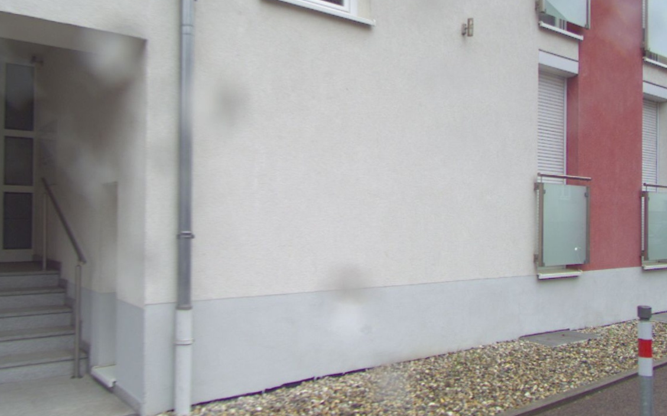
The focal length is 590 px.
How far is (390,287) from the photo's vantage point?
558 cm

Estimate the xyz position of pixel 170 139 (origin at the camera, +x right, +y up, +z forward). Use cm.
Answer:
(-119, 48, 416)

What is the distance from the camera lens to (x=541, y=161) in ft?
24.4

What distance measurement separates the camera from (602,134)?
7969 mm

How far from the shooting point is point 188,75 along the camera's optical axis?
409 cm

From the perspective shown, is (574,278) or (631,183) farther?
(631,183)

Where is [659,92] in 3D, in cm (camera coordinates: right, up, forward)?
(472, 163, 910)

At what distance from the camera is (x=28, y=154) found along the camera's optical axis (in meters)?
6.91

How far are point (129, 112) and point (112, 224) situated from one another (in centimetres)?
96

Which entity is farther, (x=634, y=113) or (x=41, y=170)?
(x=634, y=113)

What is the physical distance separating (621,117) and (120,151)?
22.2 feet

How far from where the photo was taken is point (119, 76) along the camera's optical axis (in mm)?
4535

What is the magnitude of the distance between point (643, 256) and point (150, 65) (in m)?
7.35

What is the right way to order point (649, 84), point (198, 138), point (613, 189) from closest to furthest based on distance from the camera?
point (198, 138), point (613, 189), point (649, 84)

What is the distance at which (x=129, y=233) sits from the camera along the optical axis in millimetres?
4323

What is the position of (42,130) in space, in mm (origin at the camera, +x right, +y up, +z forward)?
(-3560, 908, 6861)

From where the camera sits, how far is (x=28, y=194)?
271 inches

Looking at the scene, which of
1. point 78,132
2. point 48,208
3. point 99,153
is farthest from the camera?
point 48,208

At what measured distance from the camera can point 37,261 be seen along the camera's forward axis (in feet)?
22.1

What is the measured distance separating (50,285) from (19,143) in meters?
2.15

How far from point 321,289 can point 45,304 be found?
2751 millimetres

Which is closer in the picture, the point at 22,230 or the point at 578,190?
the point at 22,230

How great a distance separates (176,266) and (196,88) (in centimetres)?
128
